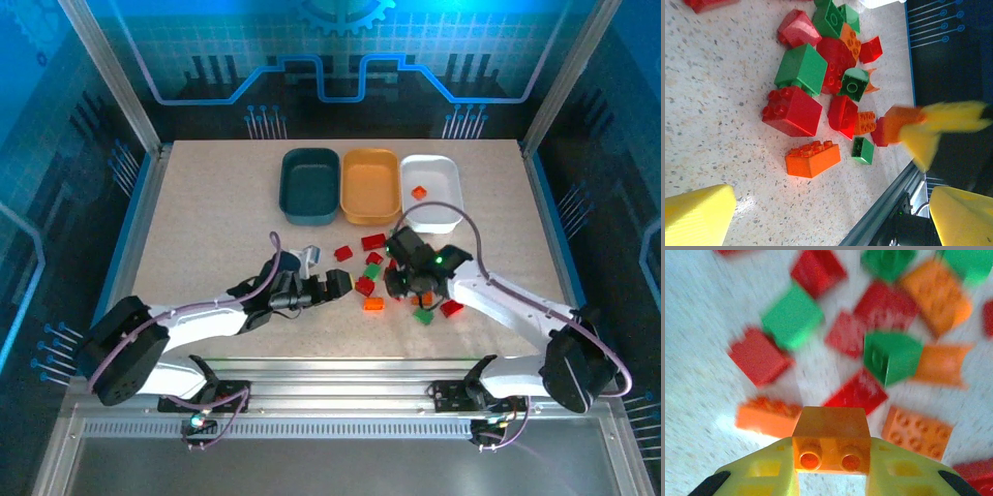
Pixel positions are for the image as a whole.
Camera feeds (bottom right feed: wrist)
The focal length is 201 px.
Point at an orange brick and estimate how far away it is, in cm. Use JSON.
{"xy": [831, 437], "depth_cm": 7.8}
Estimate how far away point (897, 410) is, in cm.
16.3
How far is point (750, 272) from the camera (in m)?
0.18
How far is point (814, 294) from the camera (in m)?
0.16
